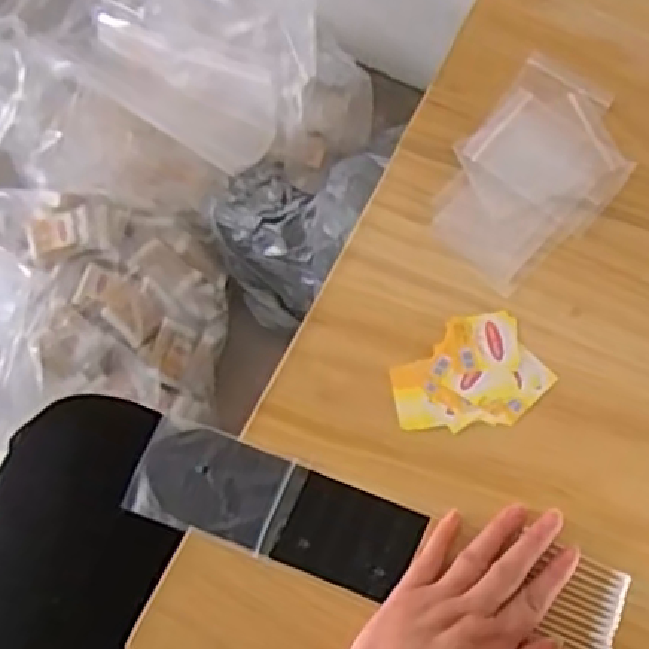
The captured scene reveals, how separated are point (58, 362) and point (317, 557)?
0.59 meters

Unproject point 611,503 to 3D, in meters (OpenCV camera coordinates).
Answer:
(0.180, 0.112, 0.495)

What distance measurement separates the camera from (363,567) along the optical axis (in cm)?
50.1

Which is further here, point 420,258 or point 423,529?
point 420,258

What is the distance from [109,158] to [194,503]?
29.36 inches

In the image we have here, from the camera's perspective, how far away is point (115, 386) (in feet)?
3.31

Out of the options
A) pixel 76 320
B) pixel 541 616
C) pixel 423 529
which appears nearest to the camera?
pixel 541 616

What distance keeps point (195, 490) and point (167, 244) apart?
62.1 cm

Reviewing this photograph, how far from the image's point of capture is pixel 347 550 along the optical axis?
1.664 ft

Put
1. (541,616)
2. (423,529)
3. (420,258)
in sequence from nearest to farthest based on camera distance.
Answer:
1. (541,616)
2. (423,529)
3. (420,258)

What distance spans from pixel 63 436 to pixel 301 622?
221mm

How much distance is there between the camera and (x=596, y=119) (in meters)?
0.59

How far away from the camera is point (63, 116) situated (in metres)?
1.12

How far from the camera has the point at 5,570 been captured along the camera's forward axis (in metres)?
0.58

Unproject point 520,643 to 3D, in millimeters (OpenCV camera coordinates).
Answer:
(114, 187, 455)

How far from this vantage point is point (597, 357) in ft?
1.75

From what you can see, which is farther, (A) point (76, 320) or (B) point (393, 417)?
(A) point (76, 320)

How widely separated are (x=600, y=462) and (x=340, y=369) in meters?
0.18

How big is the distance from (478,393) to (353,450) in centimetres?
8.9

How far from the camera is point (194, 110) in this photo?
1.28m

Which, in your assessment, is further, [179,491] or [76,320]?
[76,320]

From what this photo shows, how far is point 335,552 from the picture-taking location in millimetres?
507

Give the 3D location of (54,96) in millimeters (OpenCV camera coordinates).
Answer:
(-326, -272, 1153)
